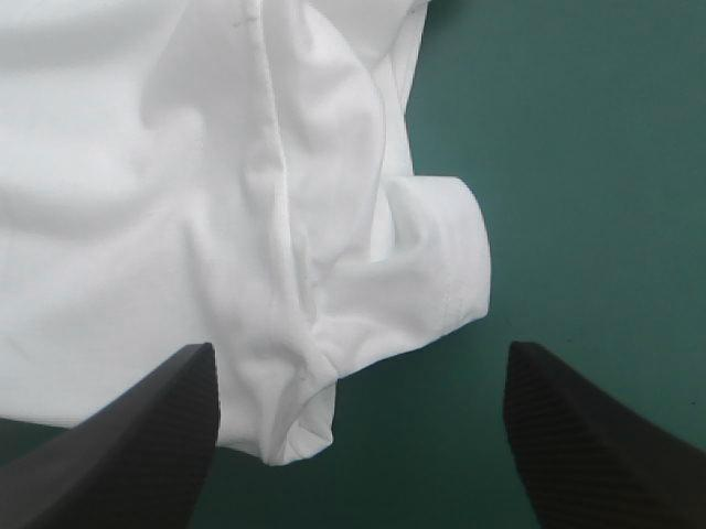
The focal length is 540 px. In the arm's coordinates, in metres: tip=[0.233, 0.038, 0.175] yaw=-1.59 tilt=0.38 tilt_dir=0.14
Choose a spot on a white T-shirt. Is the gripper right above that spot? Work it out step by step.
White T-shirt: at (210, 184)
Going straight down, the gripper lands at: (367, 333)
Error right in the picture ≈ -0.061 m
Error up in the picture ≈ 0.054 m
Picture right, in the arm's axes = (cos(yaw), sin(yaw)) = (cos(-1.59), sin(-1.59)) = (-0.019, -1.000)
Picture up, in the arm's axes = (-sin(yaw), cos(yaw)) = (1.000, -0.019)
Move = error right · picture right + error up · picture up = -0.061 · (-0.019, -1.000) + 0.054 · (1.000, -0.019) = (0.055, 0.060) m
Target = tip + move = (0.233, 0.038) + (0.055, 0.060) = (0.288, 0.098) m
Length of the move = √(0.055² + 0.060²) = 0.081 m
Lined up (within 0.02 m)? 0.081 ≥ 0.02, so no
